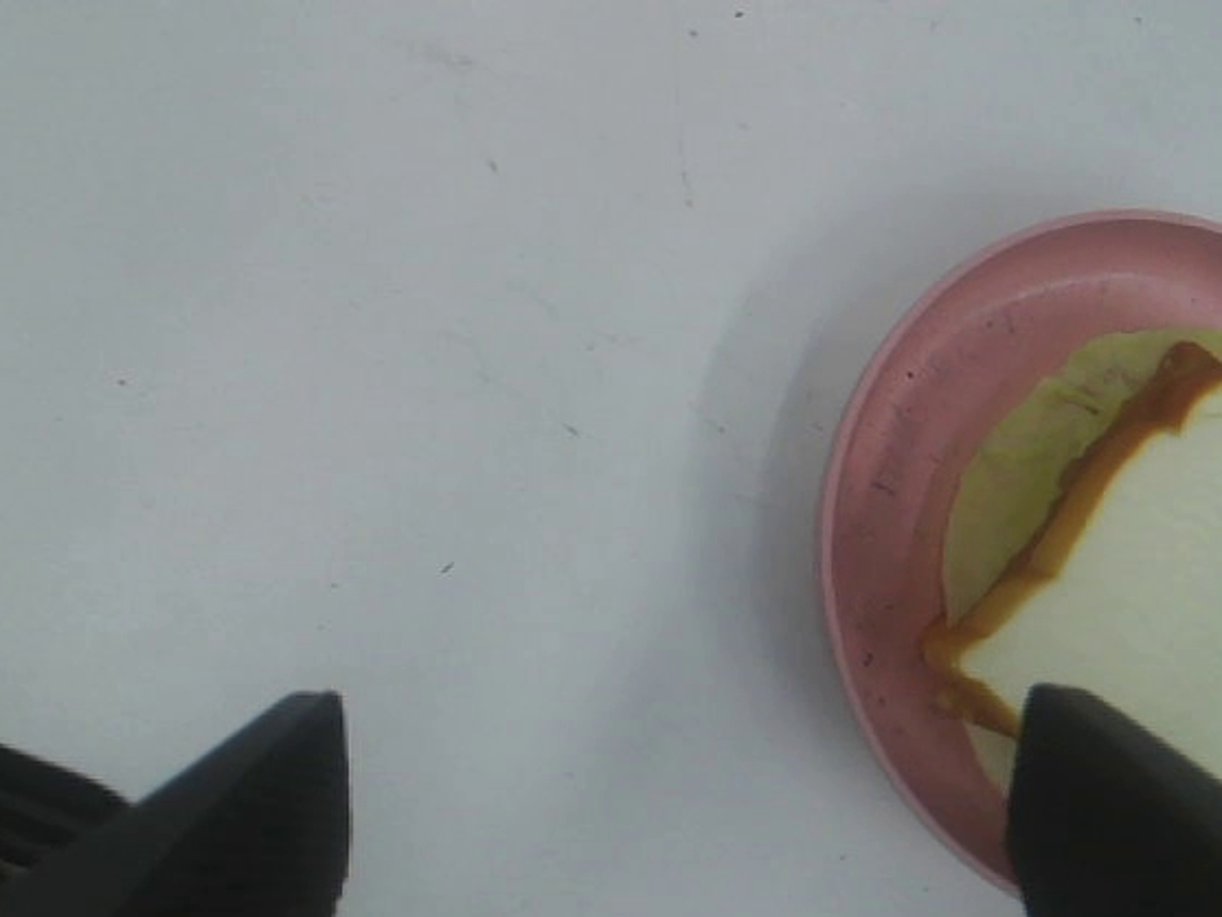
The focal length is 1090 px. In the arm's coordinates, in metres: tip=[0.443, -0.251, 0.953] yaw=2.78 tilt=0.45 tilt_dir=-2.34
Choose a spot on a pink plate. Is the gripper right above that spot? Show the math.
Pink plate: at (1073, 279)
Spot straight below the gripper: (533, 623)
Gap right in the image ≈ 0.167 m
Gap up in the image ≈ 0.107 m
Image right, in the arm's axes = (cos(yaw), sin(yaw)) = (cos(2.78), sin(2.78)) = (-0.935, 0.354)
Image up, in the arm's axes = (-sin(yaw), cos(yaw)) = (-0.354, -0.935)
Move = gap right × image right + gap up × image up = 0.167 × (-0.935, 0.354) + 0.107 × (-0.354, -0.935) = (-0.194, -0.041) m
Goal = tip + move = (0.443, -0.251) + (-0.194, -0.041) = (0.249, -0.292) m
Distance to move = √((-0.194)² + (-0.041)²) = 0.198 m
Lined up (within 0.02 m)? 0.198 ≥ 0.02, so no
